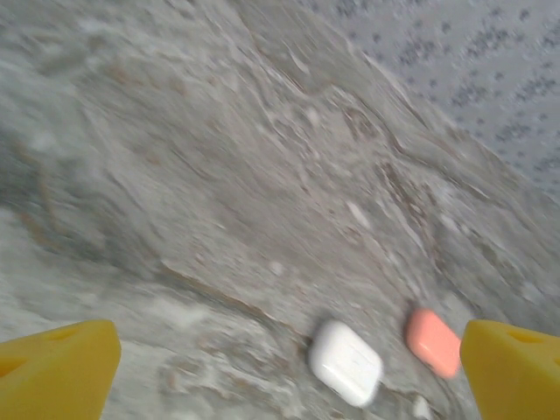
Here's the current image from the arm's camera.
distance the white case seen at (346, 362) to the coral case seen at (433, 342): 11 centimeters
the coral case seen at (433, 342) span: 6 centimeters
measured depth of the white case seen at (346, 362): 24 centimeters
